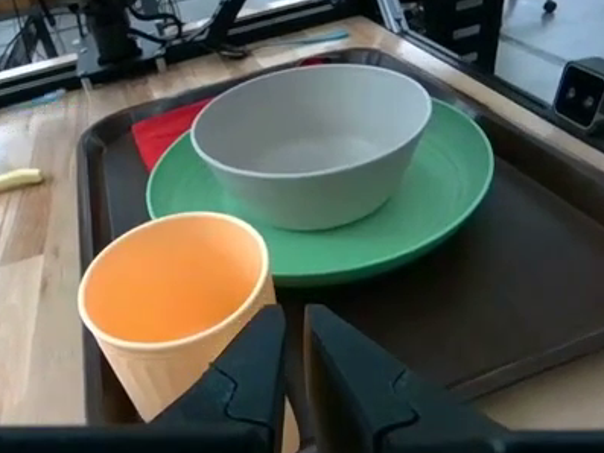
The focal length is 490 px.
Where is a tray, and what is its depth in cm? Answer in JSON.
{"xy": [574, 266], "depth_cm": 30.0}
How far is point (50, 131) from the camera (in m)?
0.606
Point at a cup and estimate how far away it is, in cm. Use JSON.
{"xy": [175, 289], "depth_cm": 26.6}
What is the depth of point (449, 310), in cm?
29.2
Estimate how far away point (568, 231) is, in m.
0.322
